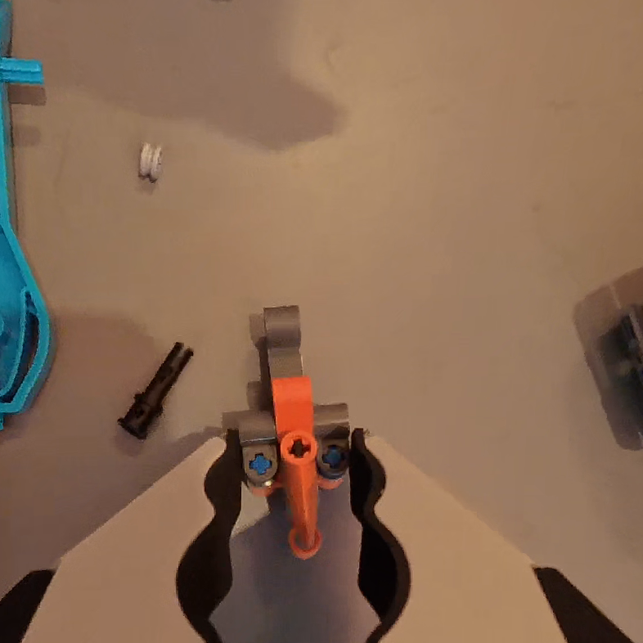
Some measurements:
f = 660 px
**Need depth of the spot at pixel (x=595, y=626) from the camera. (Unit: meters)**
0.078 meters

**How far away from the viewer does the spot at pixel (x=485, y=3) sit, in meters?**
0.207 meters

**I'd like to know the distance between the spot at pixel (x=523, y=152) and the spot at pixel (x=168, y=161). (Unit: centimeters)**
9.4 centimeters

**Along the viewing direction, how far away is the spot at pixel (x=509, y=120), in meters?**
0.198 meters

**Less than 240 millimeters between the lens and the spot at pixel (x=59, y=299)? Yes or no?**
Yes

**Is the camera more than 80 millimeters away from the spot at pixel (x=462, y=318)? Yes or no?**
Yes

